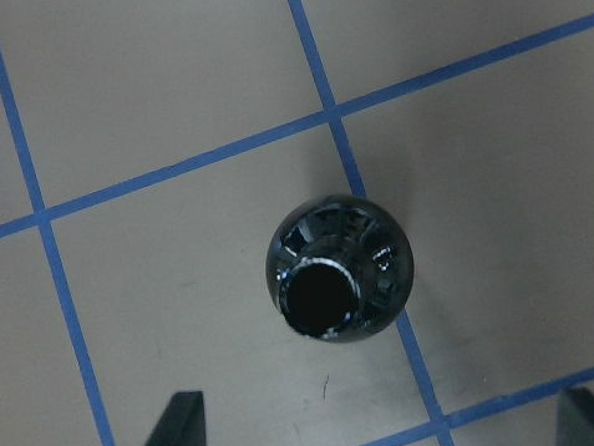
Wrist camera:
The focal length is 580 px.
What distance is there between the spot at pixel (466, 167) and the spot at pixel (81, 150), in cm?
about 29.7 centimetres
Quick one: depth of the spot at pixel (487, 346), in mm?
about 416 millimetres
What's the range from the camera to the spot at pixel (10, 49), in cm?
about 46.9 centimetres
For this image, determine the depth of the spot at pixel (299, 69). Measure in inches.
about 17.2 inches
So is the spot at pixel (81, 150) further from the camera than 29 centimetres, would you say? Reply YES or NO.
YES
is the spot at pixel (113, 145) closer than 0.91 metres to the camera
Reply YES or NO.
YES
